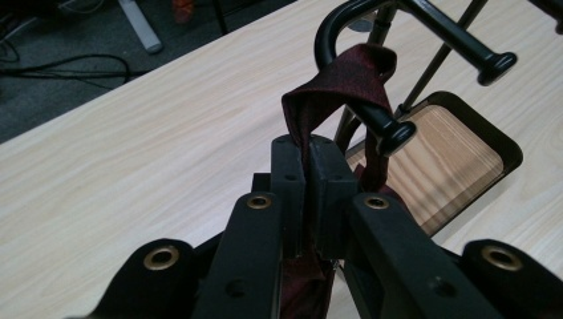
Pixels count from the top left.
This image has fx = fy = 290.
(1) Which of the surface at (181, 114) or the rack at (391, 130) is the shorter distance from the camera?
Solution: The rack at (391, 130) is closer to the camera.
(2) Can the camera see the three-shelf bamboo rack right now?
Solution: No
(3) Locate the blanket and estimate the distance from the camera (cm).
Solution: I can't tell, because I don't see any blanket.
